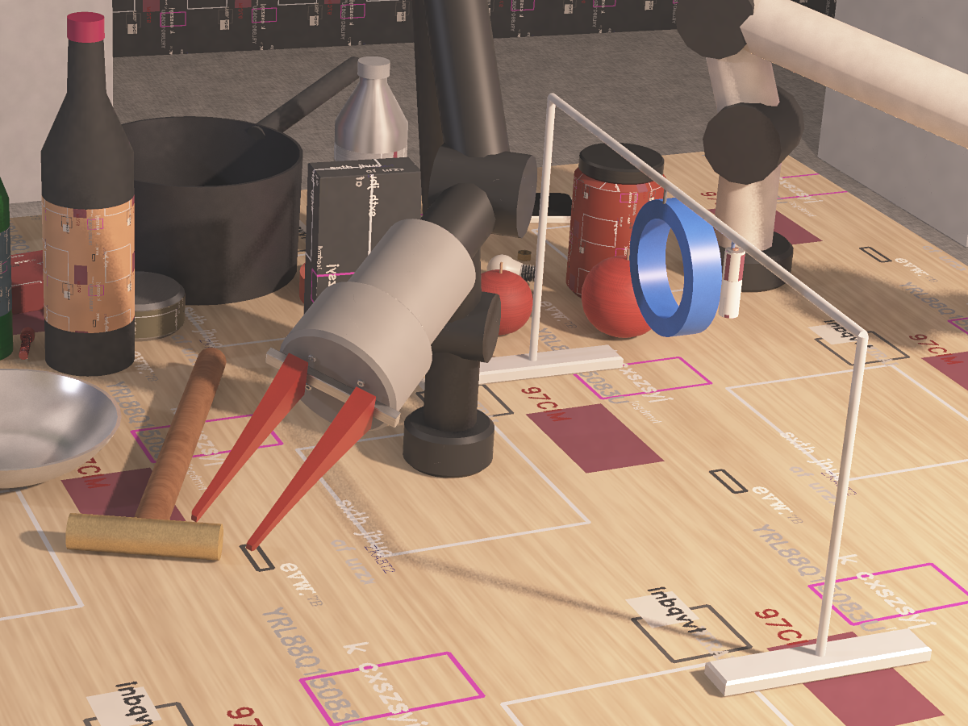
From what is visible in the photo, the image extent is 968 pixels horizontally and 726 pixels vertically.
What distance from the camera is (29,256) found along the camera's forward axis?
2122mm

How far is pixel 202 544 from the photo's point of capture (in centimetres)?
166.7

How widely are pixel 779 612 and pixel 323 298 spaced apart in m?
0.454

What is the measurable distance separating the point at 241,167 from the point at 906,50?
64.7 centimetres

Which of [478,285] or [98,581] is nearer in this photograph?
[98,581]

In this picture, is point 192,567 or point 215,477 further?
point 192,567

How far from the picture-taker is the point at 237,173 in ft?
7.393

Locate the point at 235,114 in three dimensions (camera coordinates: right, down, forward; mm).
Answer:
(-522, -520, 4865)

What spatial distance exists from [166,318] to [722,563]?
579 millimetres

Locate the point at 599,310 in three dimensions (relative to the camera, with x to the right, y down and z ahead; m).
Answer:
(0.103, -0.046, 2.065)

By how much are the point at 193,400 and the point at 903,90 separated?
67.2cm

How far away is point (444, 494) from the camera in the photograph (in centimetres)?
179.8

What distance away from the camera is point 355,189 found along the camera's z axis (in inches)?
74.45

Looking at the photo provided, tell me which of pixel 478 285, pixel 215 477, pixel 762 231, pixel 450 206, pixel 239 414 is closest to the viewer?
pixel 215 477

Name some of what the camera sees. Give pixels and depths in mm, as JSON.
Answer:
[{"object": "battery", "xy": [732, 282], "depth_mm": 1646}]

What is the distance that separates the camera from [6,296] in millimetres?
1960

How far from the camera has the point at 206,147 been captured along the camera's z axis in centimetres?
224.9

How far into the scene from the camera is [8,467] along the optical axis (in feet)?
5.864
